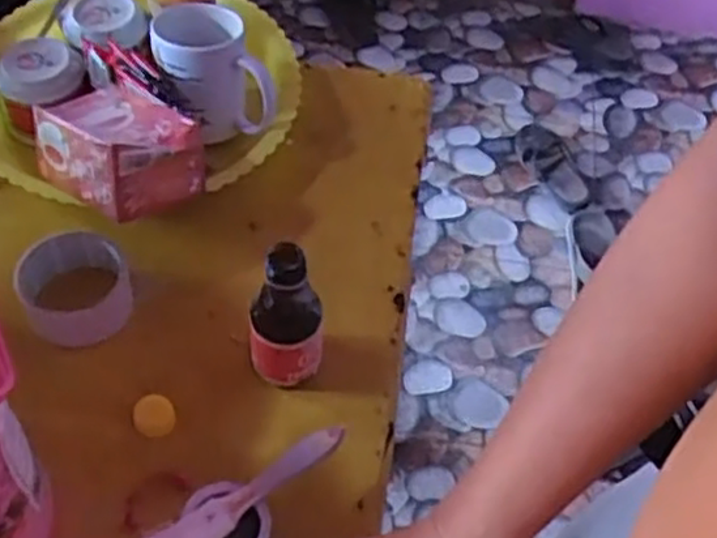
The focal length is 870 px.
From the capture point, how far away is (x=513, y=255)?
1694mm

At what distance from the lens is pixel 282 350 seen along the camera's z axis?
2.036ft

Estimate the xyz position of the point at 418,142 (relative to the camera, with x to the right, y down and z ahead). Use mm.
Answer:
(57, -120, 842)

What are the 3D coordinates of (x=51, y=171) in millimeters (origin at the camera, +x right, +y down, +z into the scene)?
(-253, -80, 708)

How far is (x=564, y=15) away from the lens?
2074 millimetres

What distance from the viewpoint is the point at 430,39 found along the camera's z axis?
207.1 cm

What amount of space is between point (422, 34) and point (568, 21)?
1.103ft

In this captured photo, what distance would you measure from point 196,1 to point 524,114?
1236 mm

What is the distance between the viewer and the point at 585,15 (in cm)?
208.6

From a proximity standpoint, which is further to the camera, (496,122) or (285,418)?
(496,122)

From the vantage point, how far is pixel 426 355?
61.29 inches

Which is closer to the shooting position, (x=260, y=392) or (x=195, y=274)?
(x=260, y=392)

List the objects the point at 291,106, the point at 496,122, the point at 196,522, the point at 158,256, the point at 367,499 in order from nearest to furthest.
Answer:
the point at 196,522 < the point at 367,499 < the point at 158,256 < the point at 291,106 < the point at 496,122

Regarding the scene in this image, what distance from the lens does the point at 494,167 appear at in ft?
5.97

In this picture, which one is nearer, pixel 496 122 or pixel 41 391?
pixel 41 391

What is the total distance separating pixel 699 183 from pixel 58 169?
1.630 ft

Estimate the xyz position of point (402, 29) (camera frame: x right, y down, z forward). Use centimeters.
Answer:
(10.3, -56.2, 208.0)

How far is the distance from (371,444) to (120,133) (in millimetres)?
313

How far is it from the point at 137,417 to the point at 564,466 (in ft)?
1.12

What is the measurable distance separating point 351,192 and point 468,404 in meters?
0.78

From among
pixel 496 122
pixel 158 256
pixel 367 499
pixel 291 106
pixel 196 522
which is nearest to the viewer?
pixel 196 522

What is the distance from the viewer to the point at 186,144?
0.68 meters

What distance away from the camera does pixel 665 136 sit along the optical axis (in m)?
1.91
